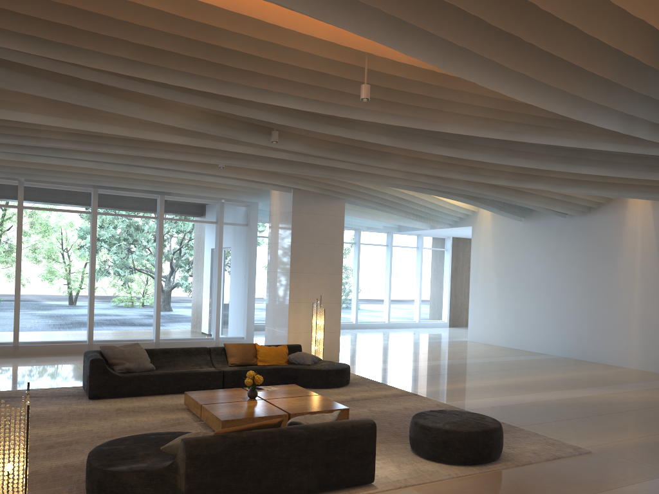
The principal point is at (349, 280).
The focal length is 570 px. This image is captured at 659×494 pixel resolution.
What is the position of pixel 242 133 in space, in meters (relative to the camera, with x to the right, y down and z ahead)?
(-1.31, -1.81, 7.04)

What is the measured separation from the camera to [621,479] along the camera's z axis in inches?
214

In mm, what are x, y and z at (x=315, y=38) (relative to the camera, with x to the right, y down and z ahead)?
(-303, -2183, 5153)

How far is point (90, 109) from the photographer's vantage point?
6793mm

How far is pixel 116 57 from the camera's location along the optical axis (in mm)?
4848

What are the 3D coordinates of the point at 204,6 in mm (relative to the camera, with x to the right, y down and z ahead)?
(-1163, -2198, 4579)

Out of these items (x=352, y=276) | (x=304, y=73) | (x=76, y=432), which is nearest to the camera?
(x=304, y=73)

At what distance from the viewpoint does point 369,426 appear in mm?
4950

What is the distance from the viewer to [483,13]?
3.98 metres

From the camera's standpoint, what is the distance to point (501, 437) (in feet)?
19.0

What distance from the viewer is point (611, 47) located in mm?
5054

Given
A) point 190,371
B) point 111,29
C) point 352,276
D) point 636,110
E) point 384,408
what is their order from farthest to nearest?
point 352,276 → point 190,371 → point 384,408 → point 636,110 → point 111,29

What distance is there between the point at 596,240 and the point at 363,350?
6206mm

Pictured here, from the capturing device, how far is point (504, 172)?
952 centimetres

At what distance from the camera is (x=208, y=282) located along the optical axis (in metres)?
13.6

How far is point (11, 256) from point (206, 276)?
13.1 ft

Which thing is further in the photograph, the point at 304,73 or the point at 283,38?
the point at 304,73

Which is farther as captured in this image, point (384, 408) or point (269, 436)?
point (384, 408)

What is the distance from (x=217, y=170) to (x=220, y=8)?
17.4 ft

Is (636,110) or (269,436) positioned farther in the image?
(636,110)

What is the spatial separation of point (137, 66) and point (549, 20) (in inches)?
136

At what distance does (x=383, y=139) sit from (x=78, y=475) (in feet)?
16.2

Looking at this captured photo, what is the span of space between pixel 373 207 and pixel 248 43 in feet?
30.2
